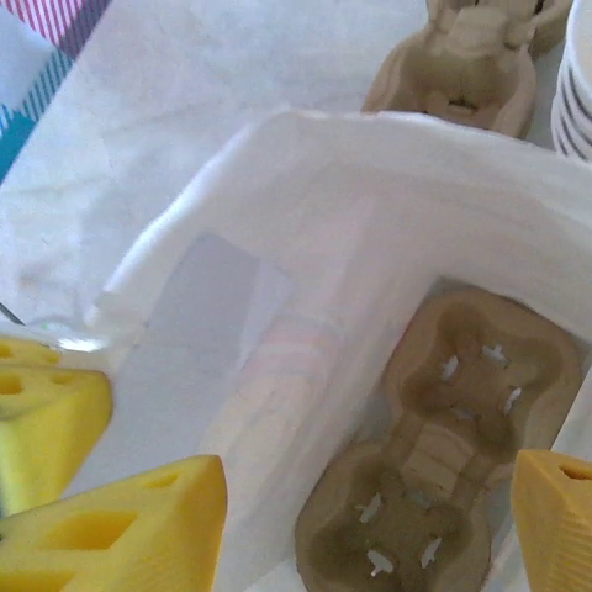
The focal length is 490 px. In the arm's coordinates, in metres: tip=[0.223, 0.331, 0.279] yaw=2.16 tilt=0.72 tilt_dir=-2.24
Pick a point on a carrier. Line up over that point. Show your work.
Carrier: pixel (465, 444)
Where the gripper would land: (460, 428)
Gap right in the image ≈ 0.002 m
Gap up in the image ≈ -0.009 m
Image right, in the arm's axes = (cos(yaw), sin(yaw)) = (cos(2.16), sin(2.16)) = (-0.556, 0.831)
Image up, in the arm's axes = (-sin(yaw), cos(yaw)) = (-0.831, -0.556)
Move = gap right · image right + gap up · image up = 0.002 · (-0.556, 0.831) + (-0.009) · (-0.831, -0.556) = (0.006, 0.007) m
Target = tip + move = (0.223, 0.331) + (0.006, 0.007) = (0.229, 0.338) m
Distance to move = √(0.006² + 0.007²) = 0.009 m
Lined up before moving (within 0.02 m)? 0.009 < 0.02, so yes
